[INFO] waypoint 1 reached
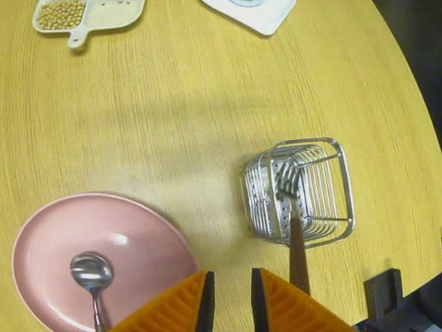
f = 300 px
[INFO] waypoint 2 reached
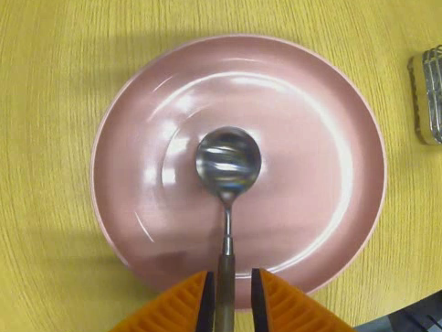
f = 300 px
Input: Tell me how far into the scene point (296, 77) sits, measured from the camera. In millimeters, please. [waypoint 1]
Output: 387 mm.
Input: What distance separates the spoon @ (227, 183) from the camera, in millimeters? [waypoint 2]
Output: 184 mm.
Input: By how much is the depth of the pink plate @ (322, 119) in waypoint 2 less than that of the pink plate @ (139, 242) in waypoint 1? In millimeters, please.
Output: 87 mm.
